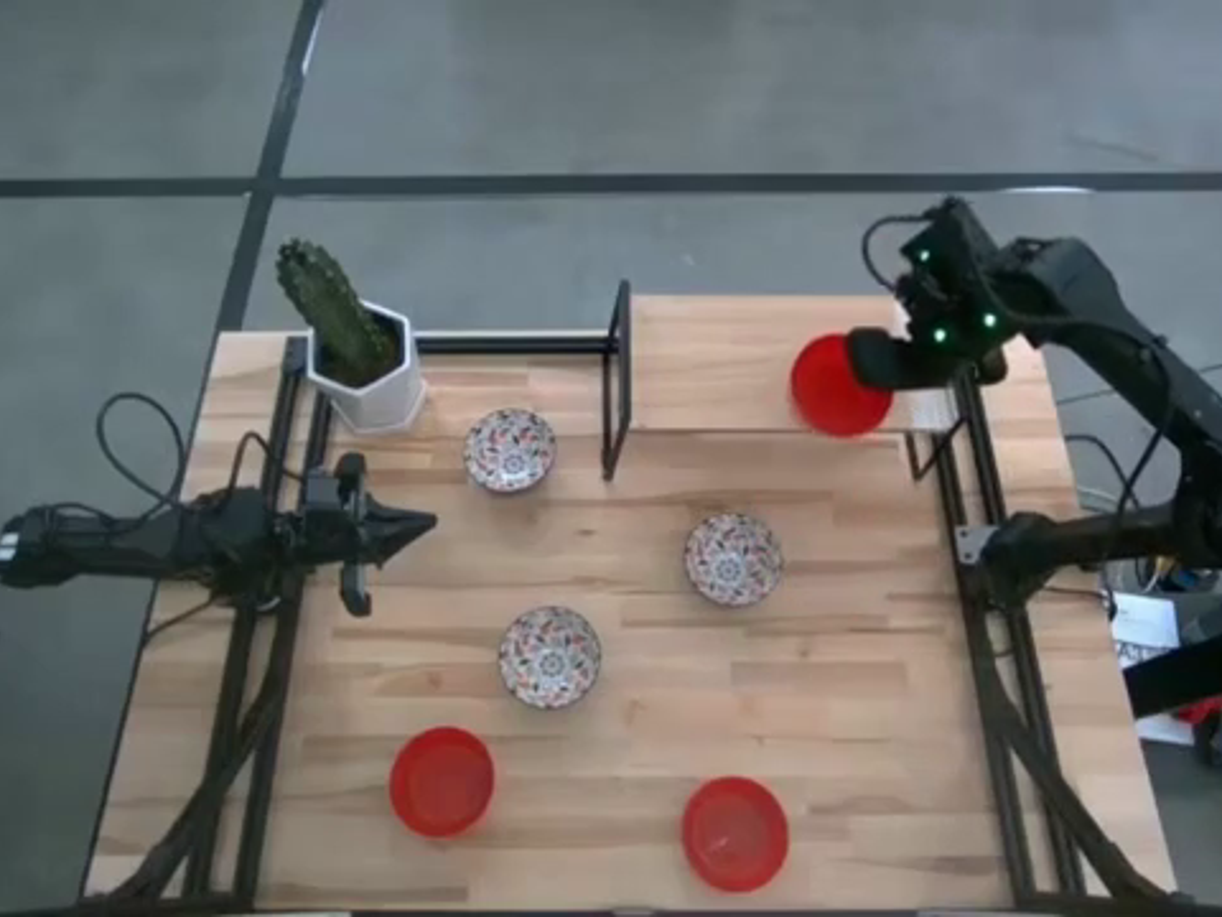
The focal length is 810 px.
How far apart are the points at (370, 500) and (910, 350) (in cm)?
58.8
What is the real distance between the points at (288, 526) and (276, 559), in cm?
3.6
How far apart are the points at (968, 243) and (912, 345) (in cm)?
12.6
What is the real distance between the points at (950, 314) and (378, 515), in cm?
61.9
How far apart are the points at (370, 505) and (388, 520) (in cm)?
2.7
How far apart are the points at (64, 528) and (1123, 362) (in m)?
1.02
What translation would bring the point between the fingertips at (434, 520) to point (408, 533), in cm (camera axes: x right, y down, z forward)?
-2.5, 1.3, -1.3
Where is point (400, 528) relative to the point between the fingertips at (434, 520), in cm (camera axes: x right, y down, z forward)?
-3.1, 0.7, -2.0
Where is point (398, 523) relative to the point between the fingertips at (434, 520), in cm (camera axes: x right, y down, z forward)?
-3.5, 0.1, -1.7
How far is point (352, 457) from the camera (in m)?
0.91
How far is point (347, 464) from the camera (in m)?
0.90
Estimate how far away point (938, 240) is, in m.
0.73
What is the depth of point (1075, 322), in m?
0.66
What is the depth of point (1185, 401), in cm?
63.5
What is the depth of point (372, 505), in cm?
87.6
